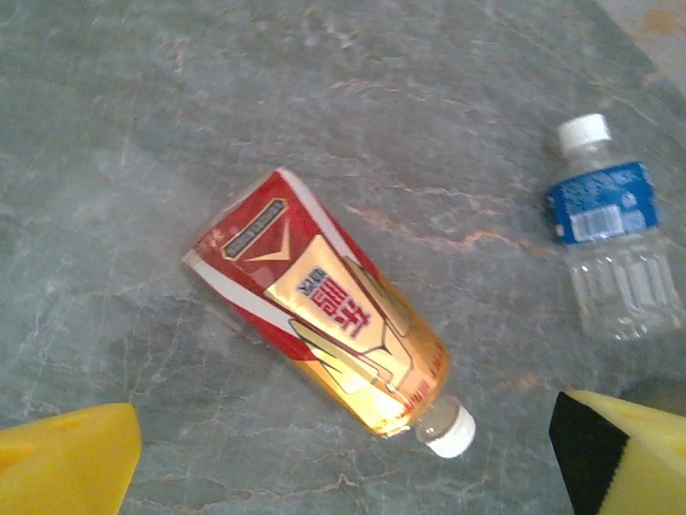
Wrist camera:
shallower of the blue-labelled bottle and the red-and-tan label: the red-and-tan label
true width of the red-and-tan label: 6 cm
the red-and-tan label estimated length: 13 cm
